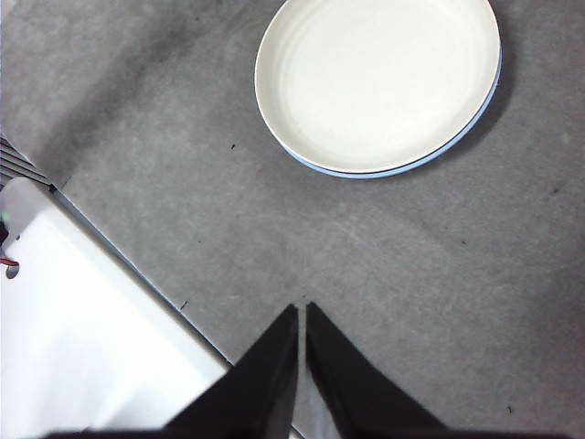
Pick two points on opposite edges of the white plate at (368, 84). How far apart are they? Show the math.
Actual size ~ 20.2 cm
Edge pixels: (256, 88), (493, 88)
Apparent size = 493 - 256 = 237 px
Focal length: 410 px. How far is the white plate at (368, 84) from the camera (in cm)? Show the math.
Depth = focal length * actual size / apparent size = 410 * 20.2 / 237 = 34.9 cm
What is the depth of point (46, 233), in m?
0.449
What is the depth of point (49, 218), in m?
0.453
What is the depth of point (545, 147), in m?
0.310
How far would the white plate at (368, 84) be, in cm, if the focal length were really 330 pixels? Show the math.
Depth = focal length * actual size / apparent size = 330 * 20.2 / 237 = 28.1 cm
